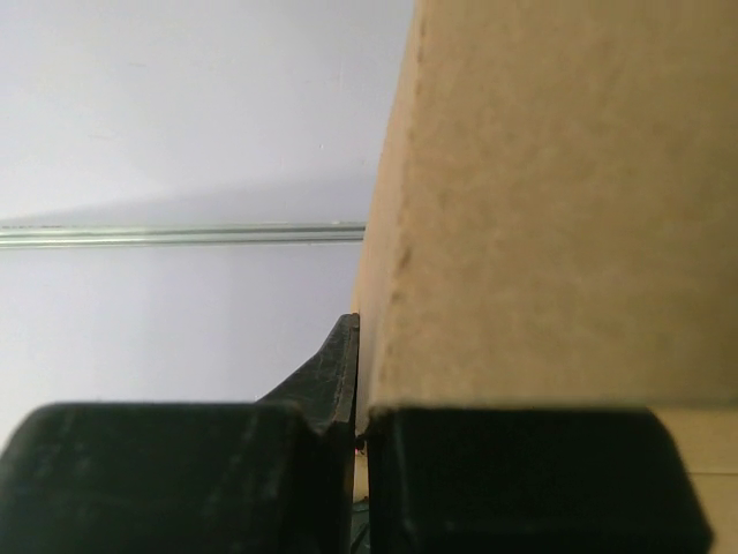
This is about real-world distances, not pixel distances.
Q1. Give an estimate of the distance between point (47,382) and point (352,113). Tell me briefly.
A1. Somewhere around 66.2 cm.

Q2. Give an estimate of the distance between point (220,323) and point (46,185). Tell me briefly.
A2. Somewhere around 34.4 cm.

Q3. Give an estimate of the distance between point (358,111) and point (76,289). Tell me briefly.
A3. Somewhere around 60.1 cm.

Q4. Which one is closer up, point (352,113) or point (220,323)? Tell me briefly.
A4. That would be point (352,113).

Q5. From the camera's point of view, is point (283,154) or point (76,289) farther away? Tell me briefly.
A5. I think point (76,289).

